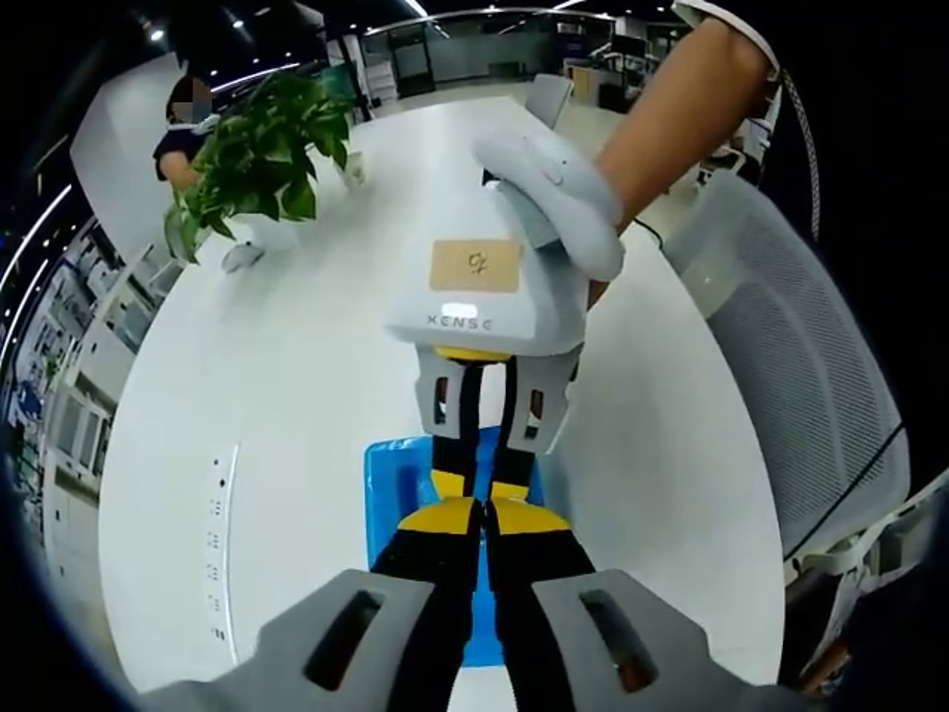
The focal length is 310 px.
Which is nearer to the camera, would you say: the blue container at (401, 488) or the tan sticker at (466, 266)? The tan sticker.
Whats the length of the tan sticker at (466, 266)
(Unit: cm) About 2.5 cm.
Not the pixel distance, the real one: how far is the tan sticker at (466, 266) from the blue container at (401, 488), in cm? About 21.4 cm.
